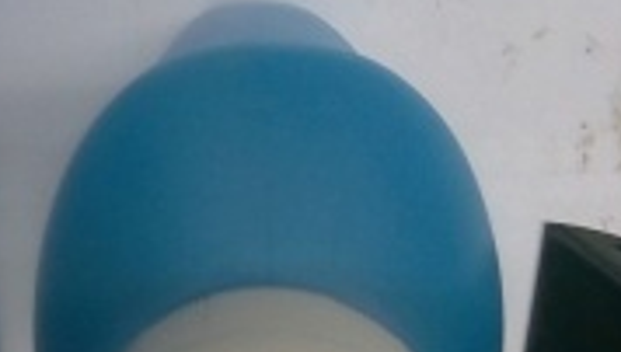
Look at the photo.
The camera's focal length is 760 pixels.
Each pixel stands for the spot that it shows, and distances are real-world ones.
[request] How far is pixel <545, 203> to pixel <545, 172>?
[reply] 1.0 centimetres
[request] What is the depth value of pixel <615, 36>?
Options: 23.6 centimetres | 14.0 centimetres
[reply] 23.6 centimetres
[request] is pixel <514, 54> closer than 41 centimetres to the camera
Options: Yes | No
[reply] Yes
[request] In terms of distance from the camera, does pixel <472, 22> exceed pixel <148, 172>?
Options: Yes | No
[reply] Yes
